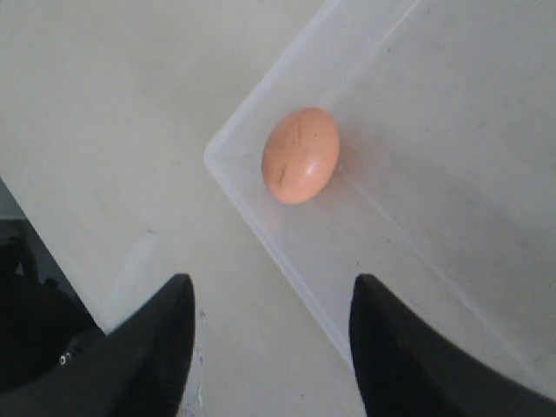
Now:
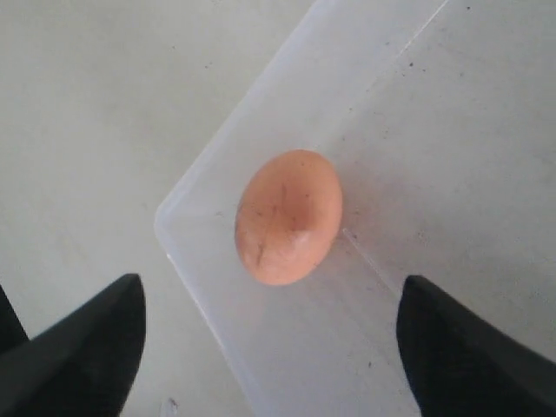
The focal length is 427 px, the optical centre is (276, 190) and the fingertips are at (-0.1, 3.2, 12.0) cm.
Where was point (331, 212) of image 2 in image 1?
[332, 148]
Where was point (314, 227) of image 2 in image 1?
[320, 158]
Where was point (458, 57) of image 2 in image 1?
[421, 45]
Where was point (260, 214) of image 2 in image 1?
[283, 148]
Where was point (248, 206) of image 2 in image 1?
[274, 143]
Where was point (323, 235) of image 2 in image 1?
[326, 165]
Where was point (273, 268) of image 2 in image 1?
[289, 188]
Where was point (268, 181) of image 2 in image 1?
[287, 126]
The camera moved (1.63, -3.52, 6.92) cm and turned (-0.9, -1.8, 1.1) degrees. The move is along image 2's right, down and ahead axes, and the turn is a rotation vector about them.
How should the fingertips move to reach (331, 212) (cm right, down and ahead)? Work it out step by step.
In image 1: (332, 148)
Lens distortion: small
Without the rotation = (332, 148) rotated by (0.9, 1.8, -1.1) degrees = (345, 140)
Parallax in y = 140 - 212 = -72 px
Pixels from centre = 140 - 190 = -50 px
Depth = (focal length * move down - pixels from centre * move ahead) / parallax = (427 * (-3.52) - (-50) * 6.92) / (-72) = (-1503.04 - (-346)) / (-72) = -1157.04 / (-72) = 16.1 cm
Right of the camera = (x - centre x) * depth / focal length = (331 - 276) * 16.1 / 427 = 2.1 cm
Down from the camera = (y - centre y) * depth / focal length = (212 - 190) * 16.1 / 427 = 0.8 cm
From the fingertips = (right, down, depth) - fingertips = (2.1, 0.8, 16.1) - (-0.1, 3.2, 12.0) = (2.2, -2.4, 4.1) cm
Would closing now pinch that exact spot? no
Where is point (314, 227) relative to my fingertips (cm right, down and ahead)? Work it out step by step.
In image 1: (320, 158)
Lens distortion: small
Without the rotation = (320, 158) rotated by (0.9, 1.8, -1.1) degrees = (333, 150)
Parallax in y = 150 - 227 = -77 px
Pixels from centre = 150 - 190 = -40 px
Depth = (focal length * move down - pixels from centre * move ahead) / parallax = (427 * (-3.52) - (-40) * 6.92) / (-77) = (-1503.04 - (-276.8)) / (-77) = -1226.24 / (-77) = 15.9 cm
Right of the camera = (x - centre x) * depth / focal length = (314 - 276) * 15.9 / 427 = 1.4 cm
Down from the camera = (y - centre y) * depth / focal length = (227 - 190) * 15.9 / 427 = 1.4 cm
From the fingertips = (right, down, depth) - fingertips = (1.4, 1.4, 15.9) - (-0.1, 3.2, 12.0) = (1.5, -1.8, 3.9) cm
Would closing now pinch that exact spot? no
